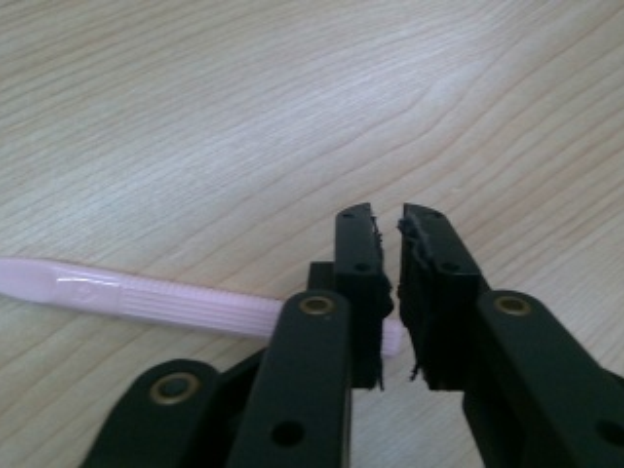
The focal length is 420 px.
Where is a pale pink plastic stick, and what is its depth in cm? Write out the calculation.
Position in the image: (127, 293)
Endpoints: (102, 310), (108, 271)
Size in pixels = √((108 - 102)² + (310 - 271)²) = 39 px
True size ≈ 1.1 cm
Distance = focal length · true size / size in pixels = 420 · 1.1 / 39 = 11.8 cm
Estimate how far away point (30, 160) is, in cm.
12.1
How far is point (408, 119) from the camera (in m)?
0.144
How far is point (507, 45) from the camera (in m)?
0.152
